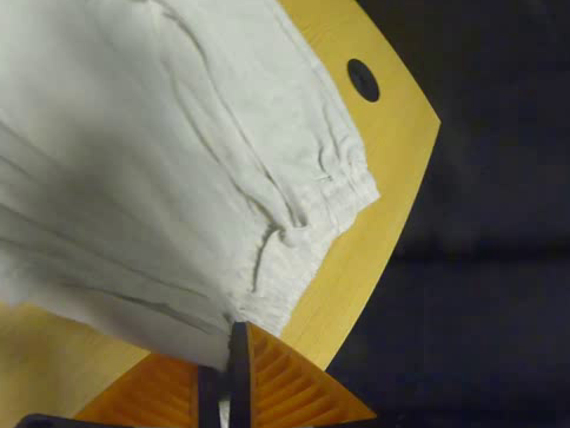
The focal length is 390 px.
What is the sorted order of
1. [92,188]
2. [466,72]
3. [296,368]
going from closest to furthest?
[296,368]
[92,188]
[466,72]

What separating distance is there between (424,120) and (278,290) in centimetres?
36.0

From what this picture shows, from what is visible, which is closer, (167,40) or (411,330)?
(167,40)

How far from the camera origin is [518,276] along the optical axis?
495 millimetres

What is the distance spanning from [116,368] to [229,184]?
5.00 inches

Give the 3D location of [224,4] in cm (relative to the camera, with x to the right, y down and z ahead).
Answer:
(-4.1, -18.0, 24.2)

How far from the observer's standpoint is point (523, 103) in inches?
15.01

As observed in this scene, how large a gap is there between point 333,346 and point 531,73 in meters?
0.388

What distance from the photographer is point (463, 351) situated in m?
0.502

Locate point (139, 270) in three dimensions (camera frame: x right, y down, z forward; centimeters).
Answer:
(-6.3, 3.0, 15.7)

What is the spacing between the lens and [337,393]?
0.093 meters

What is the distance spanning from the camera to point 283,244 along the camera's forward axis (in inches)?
8.89

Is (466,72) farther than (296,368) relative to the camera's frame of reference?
Yes

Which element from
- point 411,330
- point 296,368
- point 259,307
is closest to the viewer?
point 296,368

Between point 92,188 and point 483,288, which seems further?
point 483,288

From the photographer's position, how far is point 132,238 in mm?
159

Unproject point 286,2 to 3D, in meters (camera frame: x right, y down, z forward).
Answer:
(0.010, -0.227, 0.310)

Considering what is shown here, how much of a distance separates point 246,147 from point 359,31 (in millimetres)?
289

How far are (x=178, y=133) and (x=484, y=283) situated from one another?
0.532 metres

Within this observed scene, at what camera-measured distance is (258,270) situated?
8.23 inches

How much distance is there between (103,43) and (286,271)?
0.182 metres

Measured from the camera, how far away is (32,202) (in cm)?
12.9

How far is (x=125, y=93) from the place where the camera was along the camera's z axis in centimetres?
17.0
